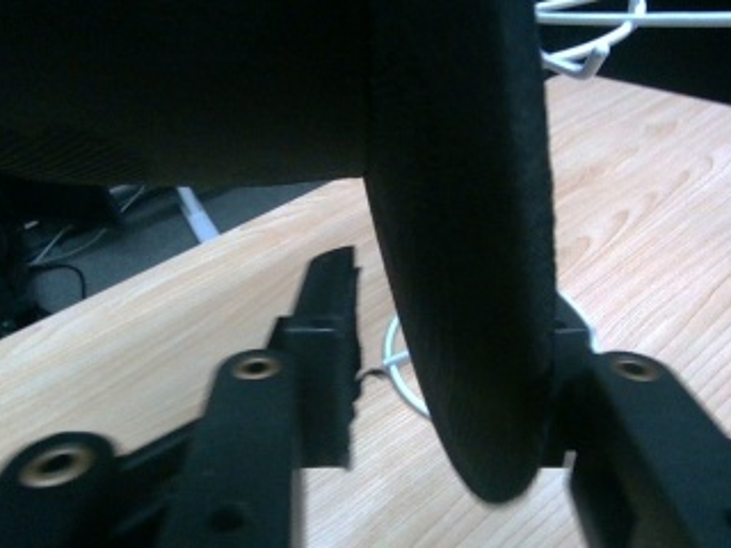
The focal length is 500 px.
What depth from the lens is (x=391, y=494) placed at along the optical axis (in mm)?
267

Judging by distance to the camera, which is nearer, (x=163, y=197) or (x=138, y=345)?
(x=138, y=345)

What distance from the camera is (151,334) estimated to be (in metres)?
0.404

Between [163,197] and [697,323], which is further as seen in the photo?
[163,197]

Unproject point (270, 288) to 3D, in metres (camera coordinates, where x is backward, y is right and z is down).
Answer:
(-0.420, -0.080, 0.013)

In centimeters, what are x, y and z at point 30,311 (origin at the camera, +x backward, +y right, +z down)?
(-144.1, -97.3, 11.0)

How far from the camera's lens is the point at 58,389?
0.376 meters

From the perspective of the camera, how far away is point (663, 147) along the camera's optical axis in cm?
47.6

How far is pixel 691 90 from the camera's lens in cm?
60.0

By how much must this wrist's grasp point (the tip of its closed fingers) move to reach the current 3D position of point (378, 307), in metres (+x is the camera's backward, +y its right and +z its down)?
(-0.266, -0.001, 0.018)

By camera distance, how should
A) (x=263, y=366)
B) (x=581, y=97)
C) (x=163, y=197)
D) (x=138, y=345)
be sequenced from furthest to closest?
(x=163, y=197)
(x=581, y=97)
(x=138, y=345)
(x=263, y=366)

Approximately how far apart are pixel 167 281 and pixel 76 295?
129.6cm

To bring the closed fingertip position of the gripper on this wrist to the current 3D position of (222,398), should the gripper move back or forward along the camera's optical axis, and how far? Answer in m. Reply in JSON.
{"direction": "back", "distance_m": 0.046}

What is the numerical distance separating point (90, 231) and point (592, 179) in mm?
1845

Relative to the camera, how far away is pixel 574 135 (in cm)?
52.4

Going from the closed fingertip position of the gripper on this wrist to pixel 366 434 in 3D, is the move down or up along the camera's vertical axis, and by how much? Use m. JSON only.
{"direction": "down", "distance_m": 0.089}

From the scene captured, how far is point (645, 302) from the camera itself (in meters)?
0.334

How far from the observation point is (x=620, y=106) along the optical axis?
556mm

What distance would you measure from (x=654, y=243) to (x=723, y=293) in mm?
64

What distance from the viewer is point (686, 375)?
287 millimetres

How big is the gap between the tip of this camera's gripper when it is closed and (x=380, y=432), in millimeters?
203

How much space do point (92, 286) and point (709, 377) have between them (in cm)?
166.2

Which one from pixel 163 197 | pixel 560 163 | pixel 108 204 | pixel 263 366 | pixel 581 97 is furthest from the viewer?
pixel 163 197

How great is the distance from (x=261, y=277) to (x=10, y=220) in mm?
1732

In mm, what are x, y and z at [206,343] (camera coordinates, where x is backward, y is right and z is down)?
(-384, -123, 54)

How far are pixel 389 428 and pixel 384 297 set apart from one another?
115mm

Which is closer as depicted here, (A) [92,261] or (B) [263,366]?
(B) [263,366]
